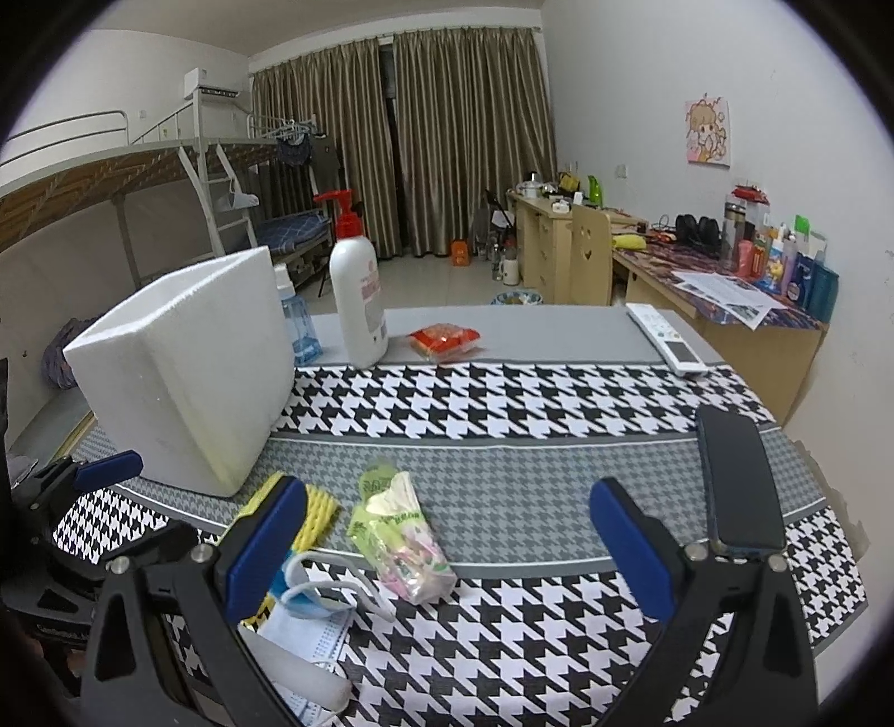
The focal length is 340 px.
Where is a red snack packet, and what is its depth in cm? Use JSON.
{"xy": [443, 340], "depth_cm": 32.4}
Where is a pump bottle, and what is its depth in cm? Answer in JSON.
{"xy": [357, 296], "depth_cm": 28.9}
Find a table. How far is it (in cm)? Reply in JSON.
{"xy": [503, 414], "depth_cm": 26.1}
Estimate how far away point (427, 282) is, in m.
2.50
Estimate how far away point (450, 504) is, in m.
0.20
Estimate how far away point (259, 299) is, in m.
0.23
